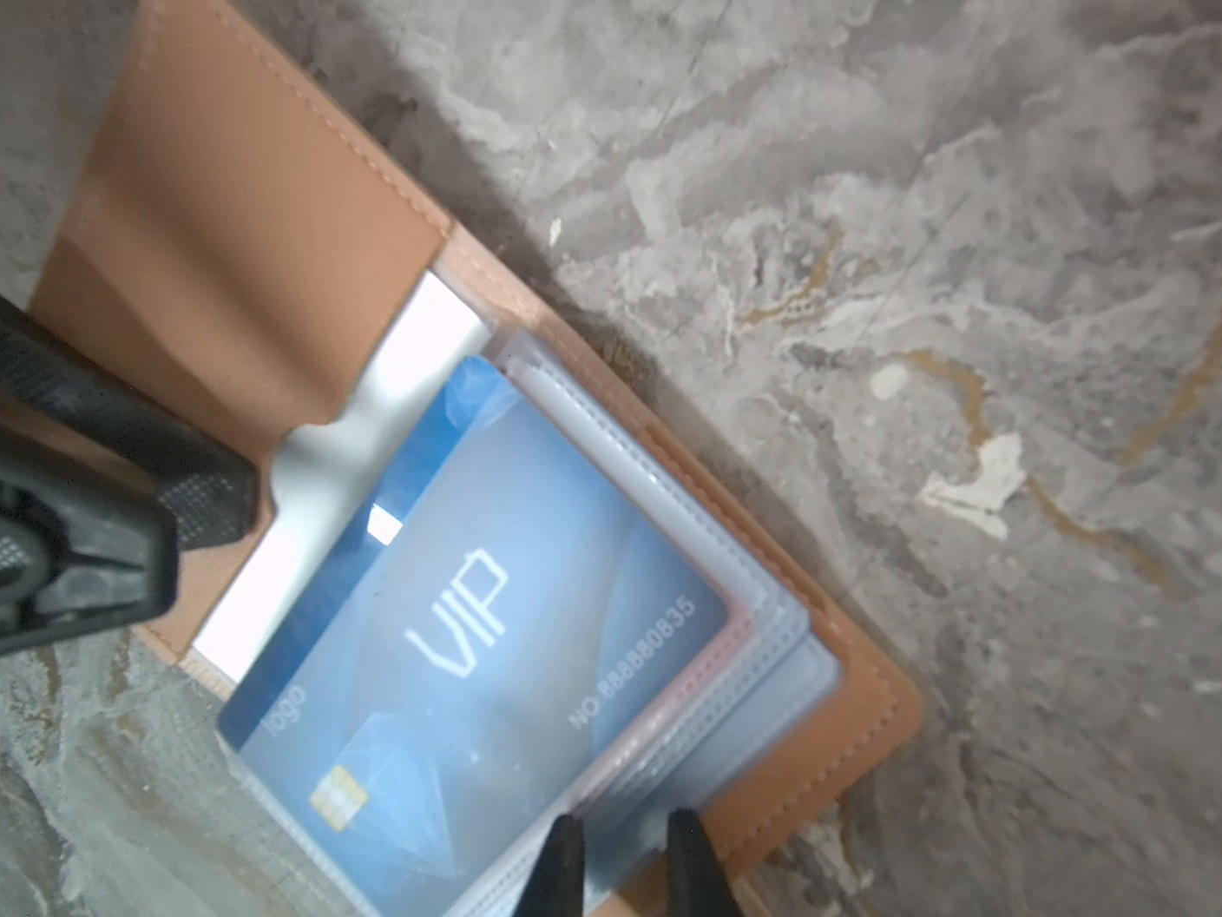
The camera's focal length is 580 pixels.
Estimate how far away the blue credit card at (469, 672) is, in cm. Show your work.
Actual size ≈ 5.3 cm
Endpoints: (336, 543), (576, 777)
Size in pixels = √((576 - 336)² + (777 - 543)²) = 335 px
Distance from the camera = focal length × actual size / size in pixels = 580 × 5.3 / 335 = 9.2 cm
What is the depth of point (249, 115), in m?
0.096
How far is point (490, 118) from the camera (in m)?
0.101
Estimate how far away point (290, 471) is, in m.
0.108
